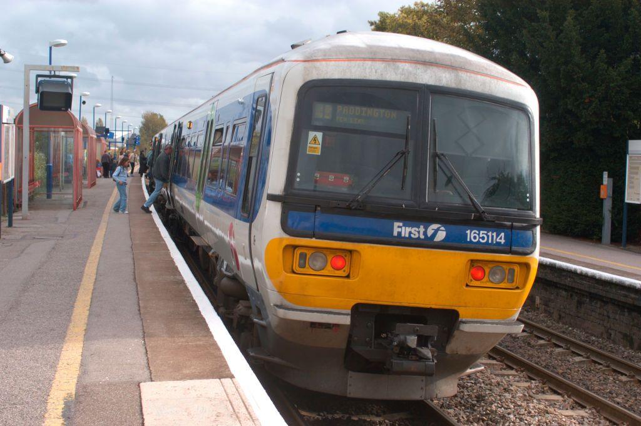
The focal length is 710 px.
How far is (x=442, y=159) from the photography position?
17.5 feet

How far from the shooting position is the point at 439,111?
5430mm

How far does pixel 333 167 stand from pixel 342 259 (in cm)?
69

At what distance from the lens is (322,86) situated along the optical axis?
5.32m

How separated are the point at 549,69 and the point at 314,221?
16.2 metres

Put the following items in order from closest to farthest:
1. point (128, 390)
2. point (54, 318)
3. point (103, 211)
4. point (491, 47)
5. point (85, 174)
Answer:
point (128, 390) → point (54, 318) → point (103, 211) → point (491, 47) → point (85, 174)

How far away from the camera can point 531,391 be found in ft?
25.1

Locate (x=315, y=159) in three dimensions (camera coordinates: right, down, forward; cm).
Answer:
(-3, -40, 527)

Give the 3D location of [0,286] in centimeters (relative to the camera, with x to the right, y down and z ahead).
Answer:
(-375, 86, 834)

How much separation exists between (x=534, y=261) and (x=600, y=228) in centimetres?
1576

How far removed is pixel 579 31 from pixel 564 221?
5.43m

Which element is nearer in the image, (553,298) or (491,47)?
(553,298)

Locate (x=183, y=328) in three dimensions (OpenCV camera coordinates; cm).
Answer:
(-120, 101, 620)

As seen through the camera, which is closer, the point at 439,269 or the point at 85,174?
the point at 439,269

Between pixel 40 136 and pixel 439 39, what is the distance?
15.3m

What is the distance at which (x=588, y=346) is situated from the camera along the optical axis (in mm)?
9398

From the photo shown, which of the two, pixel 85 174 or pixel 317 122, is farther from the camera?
pixel 85 174

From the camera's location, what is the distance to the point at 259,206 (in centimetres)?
549

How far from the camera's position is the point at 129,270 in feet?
29.7

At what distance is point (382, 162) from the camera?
17.4 feet

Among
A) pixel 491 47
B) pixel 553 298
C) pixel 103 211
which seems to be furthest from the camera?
pixel 491 47

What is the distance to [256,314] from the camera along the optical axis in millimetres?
6062

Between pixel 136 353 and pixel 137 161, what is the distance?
5793 centimetres
